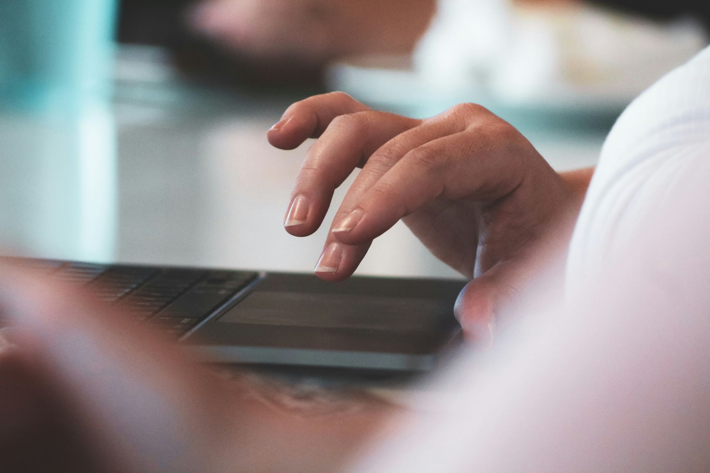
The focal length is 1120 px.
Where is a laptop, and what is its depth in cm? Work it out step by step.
Pixel: (281, 315)
Opposite edges: (11, 258), (459, 336)
Size in pixels = √((459 − 11)² + (336 − 258)²) = 455 px
Actual size ≈ 21.1 cm
Distance = focal length × actual size / size in pixels = 1120 × 21.1 / 455 = 51.9 cm
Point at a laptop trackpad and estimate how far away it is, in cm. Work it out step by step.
Pixel: (340, 310)
Opposite edges: (229, 310), (449, 312)
Size in pixels = √((449 − 229)² + (312 − 310)²) = 220 px
Actual size ≈ 10.4 cm
Distance = focal length × actual size / size in pixels = 1120 × 10.4 / 220 = 52.9 cm
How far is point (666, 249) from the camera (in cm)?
39.3
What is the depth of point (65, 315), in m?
0.40
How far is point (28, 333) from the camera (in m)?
0.40
